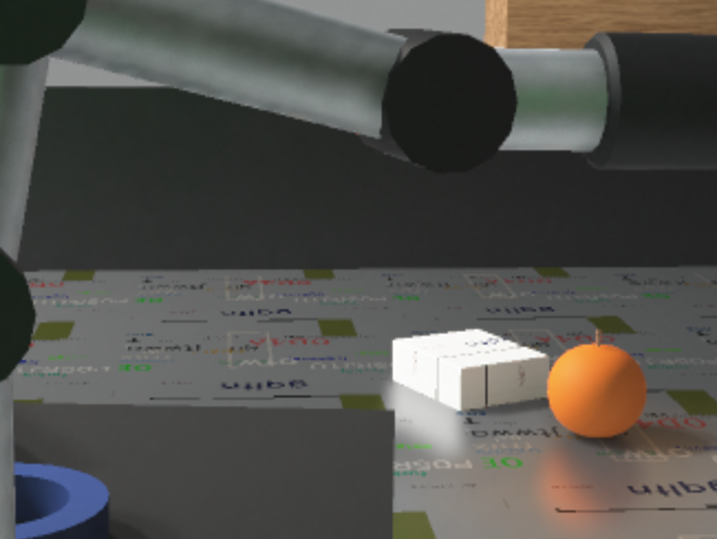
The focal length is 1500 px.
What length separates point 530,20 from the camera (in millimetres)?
1987

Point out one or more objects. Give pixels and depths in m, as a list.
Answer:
- box [471,370]: 0.987 m

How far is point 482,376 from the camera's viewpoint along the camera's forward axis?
0.993 metres

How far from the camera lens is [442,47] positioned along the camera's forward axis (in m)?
0.579

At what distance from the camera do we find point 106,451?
2.950ft

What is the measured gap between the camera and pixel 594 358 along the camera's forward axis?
91.9 centimetres

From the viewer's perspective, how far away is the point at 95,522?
730mm

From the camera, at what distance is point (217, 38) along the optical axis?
54.3 centimetres
